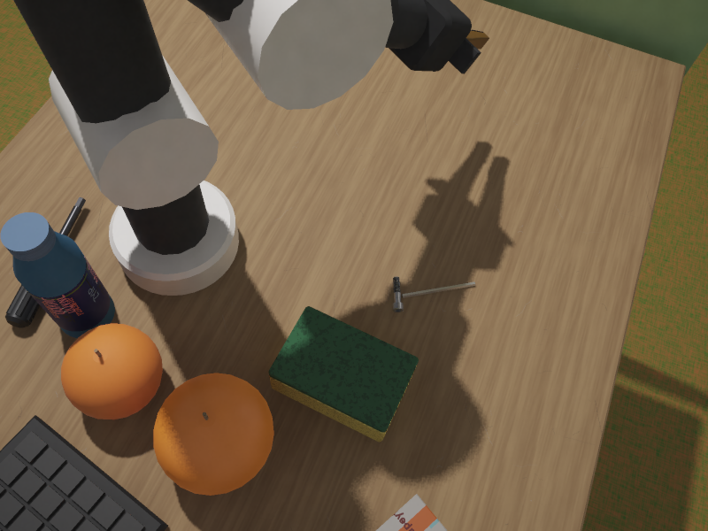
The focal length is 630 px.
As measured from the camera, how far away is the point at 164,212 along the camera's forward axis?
46.5cm

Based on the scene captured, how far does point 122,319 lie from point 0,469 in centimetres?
13.8

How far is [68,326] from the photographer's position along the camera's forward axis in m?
0.493

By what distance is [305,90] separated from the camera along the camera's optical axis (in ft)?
1.109

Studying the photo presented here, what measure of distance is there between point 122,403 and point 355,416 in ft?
0.540

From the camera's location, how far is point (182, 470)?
41.2 centimetres

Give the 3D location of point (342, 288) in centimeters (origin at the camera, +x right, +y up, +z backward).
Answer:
(-1.0, -2.0, -55.1)

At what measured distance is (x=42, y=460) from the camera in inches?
17.82

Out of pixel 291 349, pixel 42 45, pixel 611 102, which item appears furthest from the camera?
pixel 611 102

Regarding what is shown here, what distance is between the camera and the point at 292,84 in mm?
328

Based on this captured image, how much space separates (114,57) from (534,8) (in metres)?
0.567

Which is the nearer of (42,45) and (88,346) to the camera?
(42,45)

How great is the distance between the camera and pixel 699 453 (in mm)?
1223

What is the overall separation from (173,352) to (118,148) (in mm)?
199

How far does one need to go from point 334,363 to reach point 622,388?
38.86 inches

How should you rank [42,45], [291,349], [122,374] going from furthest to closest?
1. [291,349]
2. [122,374]
3. [42,45]

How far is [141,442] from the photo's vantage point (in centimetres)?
47.9

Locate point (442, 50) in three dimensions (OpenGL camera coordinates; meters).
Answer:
(0.064, 0.154, -0.454)

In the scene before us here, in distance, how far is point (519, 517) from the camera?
46.9cm

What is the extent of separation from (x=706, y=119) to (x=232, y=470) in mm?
1659

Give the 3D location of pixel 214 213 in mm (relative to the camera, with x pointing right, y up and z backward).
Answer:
(-118, 44, -538)

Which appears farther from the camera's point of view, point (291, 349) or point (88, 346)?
point (291, 349)
